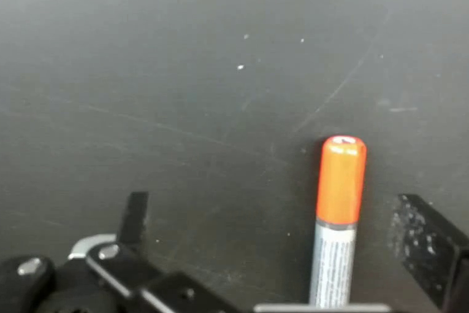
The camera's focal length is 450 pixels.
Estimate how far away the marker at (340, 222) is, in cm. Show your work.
Actual size: about 1.7 cm
Endpoints: (315, 219), (357, 224)
Size in the image = sqrt((357 - 315)^2 + (224 - 219)^2) = 42 px
Depth = focal length * actual size / size in the image = 450 * 1.7 / 42 = 18.2 cm
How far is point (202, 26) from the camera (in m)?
0.196
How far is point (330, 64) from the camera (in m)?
0.196
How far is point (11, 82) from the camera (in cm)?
21.0
